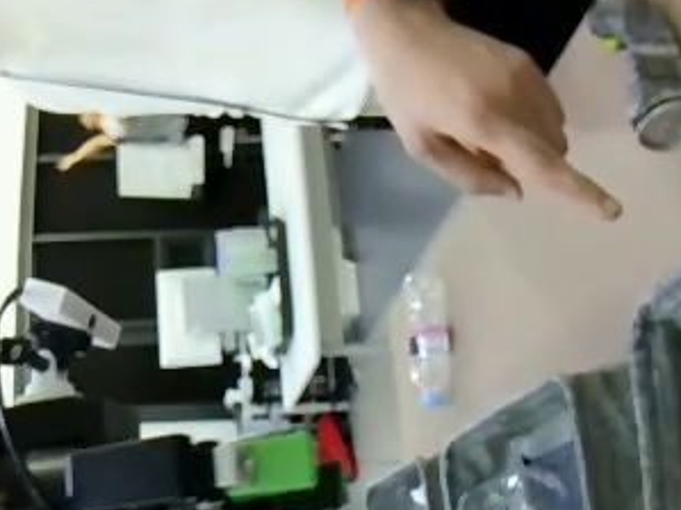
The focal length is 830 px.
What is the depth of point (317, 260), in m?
2.104
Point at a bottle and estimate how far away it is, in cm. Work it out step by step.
Location: (431, 365)
Endpoints: (425, 273), (434, 407)
Span in the image = √((434 - 425)² + (407 - 273)²) = 134 px
True span ≈ 17.1 cm
Distance = focal length × true span / span in the image = 830 × 17.1 / 134 = 105.9 cm
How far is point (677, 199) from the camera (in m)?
0.523
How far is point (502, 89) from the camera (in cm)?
43.3
